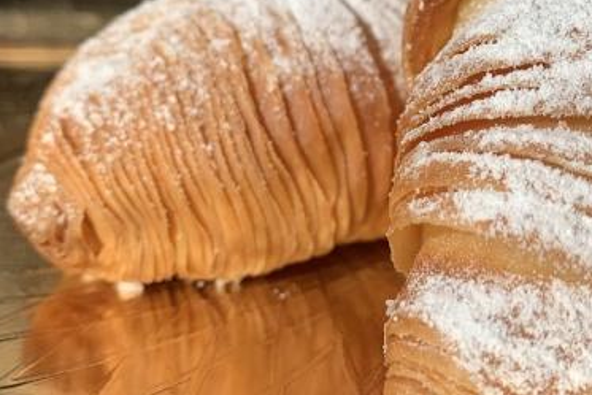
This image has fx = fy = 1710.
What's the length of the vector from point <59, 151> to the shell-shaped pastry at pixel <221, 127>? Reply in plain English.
Best guess: 0.032 meters.
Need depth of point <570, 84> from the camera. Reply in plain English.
I'd estimate 0.273 meters.
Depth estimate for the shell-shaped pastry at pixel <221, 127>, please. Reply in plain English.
Depth: 0.338 meters.
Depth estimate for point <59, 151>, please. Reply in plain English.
Depth: 0.338 meters.
